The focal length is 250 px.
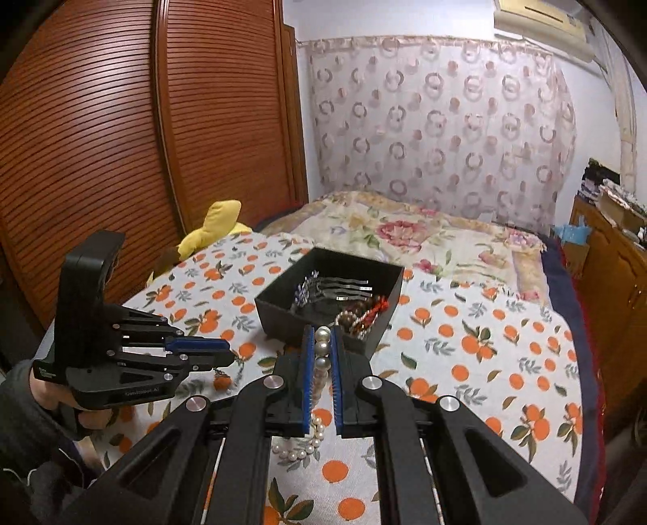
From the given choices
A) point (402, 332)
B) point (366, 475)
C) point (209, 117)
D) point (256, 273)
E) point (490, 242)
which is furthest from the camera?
point (490, 242)

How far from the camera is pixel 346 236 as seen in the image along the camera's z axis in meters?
1.111

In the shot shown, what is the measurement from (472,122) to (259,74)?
1.553m

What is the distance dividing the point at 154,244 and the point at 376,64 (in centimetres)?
206.9

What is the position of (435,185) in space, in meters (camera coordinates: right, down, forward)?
(0.948, -0.725, 1.836)

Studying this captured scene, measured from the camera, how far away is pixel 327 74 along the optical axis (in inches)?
67.19

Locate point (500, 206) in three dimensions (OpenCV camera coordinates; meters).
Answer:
(1.459, -0.536, 1.604)

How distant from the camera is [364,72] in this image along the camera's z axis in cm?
157.3

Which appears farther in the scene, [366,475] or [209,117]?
[209,117]

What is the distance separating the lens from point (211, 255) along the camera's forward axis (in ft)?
1.546

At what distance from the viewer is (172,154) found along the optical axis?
71.1 centimetres

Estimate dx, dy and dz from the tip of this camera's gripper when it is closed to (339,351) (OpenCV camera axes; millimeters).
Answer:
(6, -3, -28)

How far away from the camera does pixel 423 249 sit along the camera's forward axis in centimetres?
99.1

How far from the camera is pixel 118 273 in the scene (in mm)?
668

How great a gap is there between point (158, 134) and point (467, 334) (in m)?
1.045

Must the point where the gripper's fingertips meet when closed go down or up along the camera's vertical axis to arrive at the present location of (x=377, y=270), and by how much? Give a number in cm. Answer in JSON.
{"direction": "up", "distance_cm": 3.9}

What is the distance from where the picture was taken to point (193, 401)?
2.58 inches

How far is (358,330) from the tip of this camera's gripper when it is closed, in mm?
146

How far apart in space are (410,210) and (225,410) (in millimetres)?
1438

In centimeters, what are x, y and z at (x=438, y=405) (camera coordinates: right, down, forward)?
(3.8, 4.3, 6.6)

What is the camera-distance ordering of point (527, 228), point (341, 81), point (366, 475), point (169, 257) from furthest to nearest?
point (341, 81) > point (527, 228) > point (169, 257) > point (366, 475)

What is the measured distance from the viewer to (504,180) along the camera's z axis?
1.480 m

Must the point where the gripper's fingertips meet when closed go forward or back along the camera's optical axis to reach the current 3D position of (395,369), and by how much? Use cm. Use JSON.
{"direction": "forward", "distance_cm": 10.8}

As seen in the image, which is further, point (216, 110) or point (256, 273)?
point (216, 110)

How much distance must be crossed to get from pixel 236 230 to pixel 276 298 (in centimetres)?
52.3

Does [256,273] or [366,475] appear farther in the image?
[256,273]

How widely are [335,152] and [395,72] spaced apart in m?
0.947
